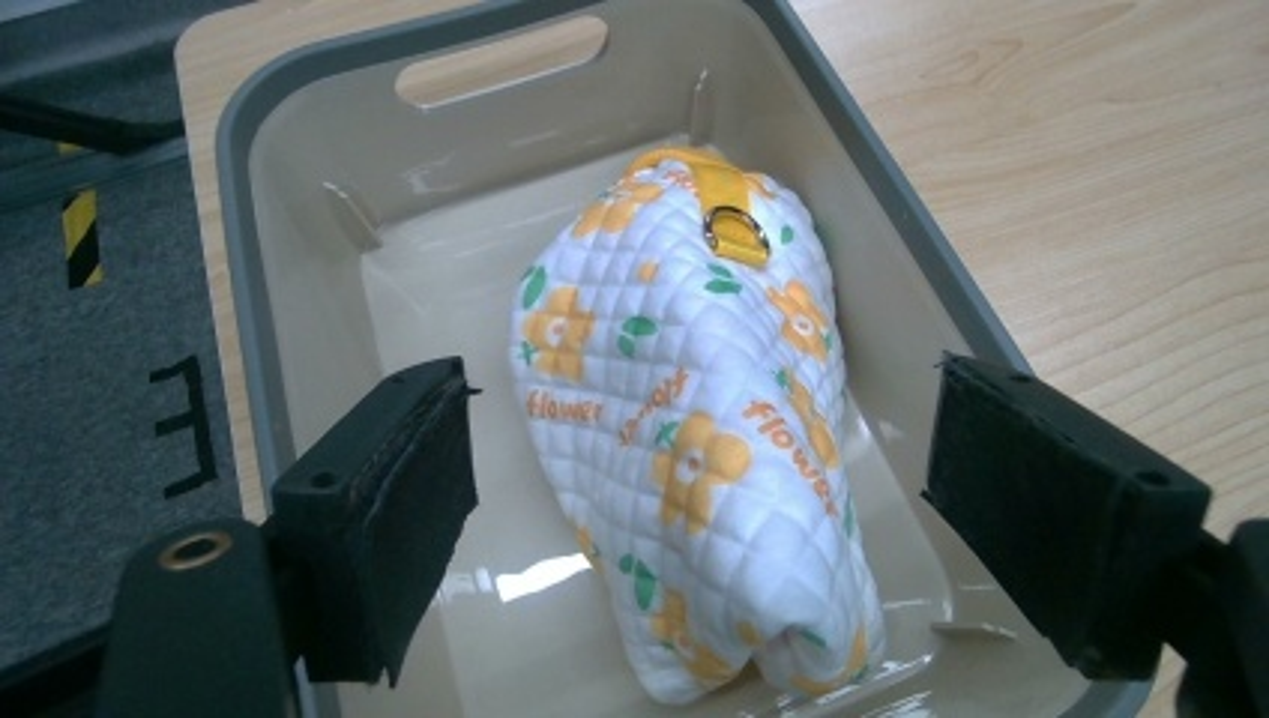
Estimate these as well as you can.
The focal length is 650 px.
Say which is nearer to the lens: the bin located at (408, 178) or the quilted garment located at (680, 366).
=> the quilted garment
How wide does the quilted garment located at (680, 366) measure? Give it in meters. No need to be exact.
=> approximately 0.10 meters
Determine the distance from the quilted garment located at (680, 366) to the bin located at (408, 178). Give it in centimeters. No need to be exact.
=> approximately 17 centimeters
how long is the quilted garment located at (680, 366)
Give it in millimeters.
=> approximately 159 millimeters
